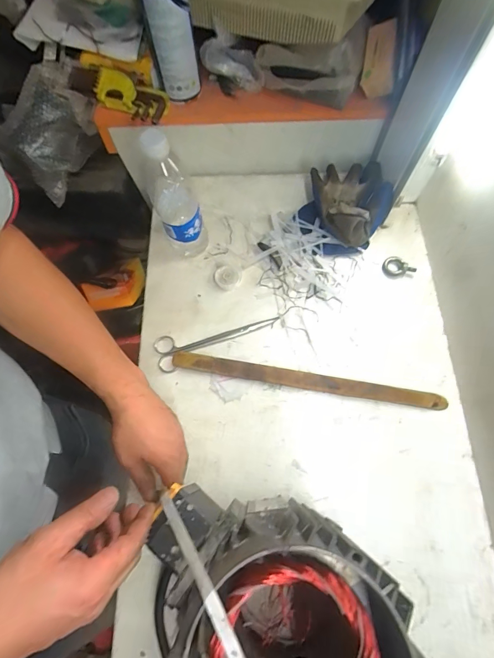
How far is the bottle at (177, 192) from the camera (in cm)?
49.4
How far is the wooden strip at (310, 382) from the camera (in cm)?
50.6
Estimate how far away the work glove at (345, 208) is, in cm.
57.0
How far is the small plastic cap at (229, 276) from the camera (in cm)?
56.7
